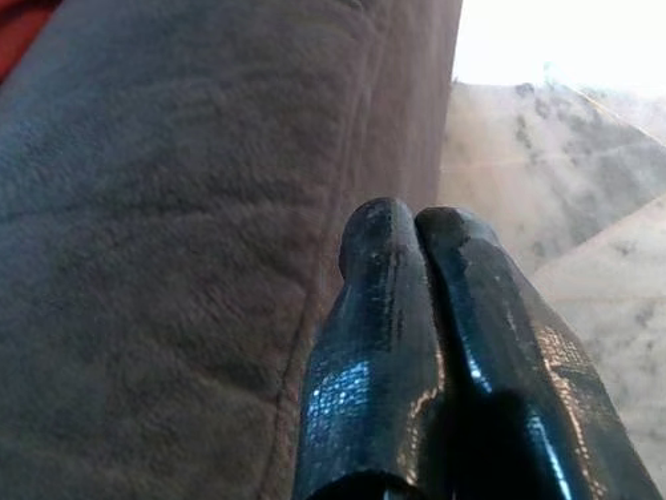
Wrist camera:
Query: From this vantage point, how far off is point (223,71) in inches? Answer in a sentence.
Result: Its depth is about 8.1 inches.
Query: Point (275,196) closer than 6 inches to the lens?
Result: No.
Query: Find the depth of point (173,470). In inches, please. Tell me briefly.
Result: About 5.6 inches from the camera.
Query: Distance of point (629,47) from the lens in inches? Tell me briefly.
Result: 34.1 inches, roughly.
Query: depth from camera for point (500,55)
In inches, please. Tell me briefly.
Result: 37.4 inches from the camera.
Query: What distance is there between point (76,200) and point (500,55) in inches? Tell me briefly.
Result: Approximately 36.6 inches.
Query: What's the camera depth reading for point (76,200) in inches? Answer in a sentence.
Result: It's roughly 7.1 inches from the lens.
